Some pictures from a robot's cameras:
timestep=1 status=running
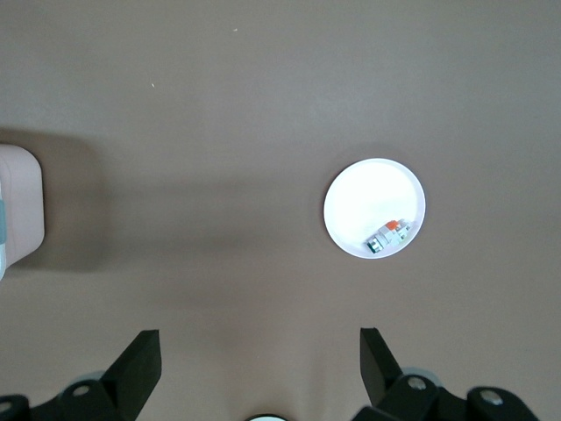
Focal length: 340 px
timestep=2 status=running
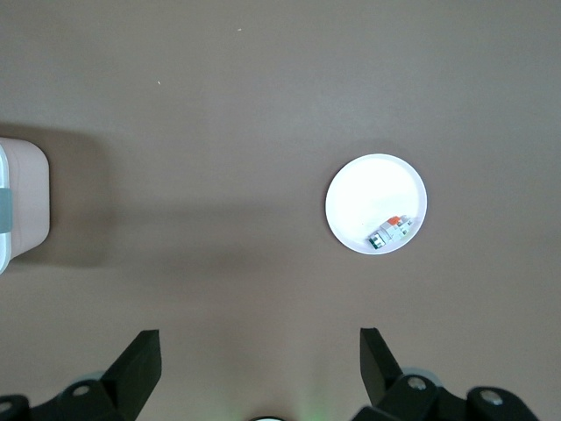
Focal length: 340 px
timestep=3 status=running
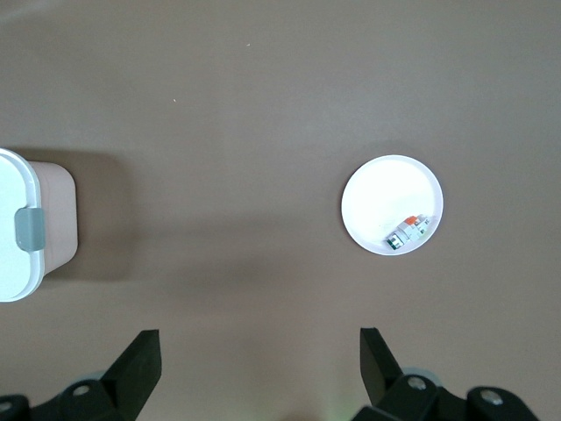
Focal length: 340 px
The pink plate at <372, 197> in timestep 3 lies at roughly 0.629m from the camera.
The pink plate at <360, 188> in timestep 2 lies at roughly 0.621m from the camera.
